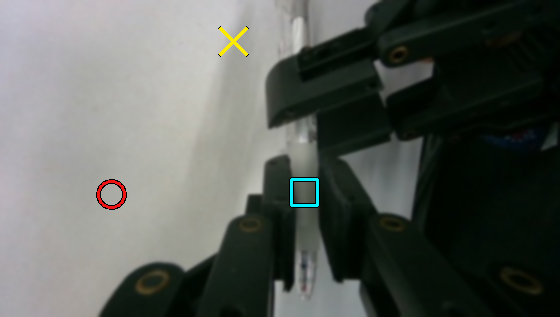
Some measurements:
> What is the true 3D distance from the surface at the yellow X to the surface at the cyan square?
0.120 meters.
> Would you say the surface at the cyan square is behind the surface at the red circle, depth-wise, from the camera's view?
Nope.
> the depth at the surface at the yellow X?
0.169 meters.
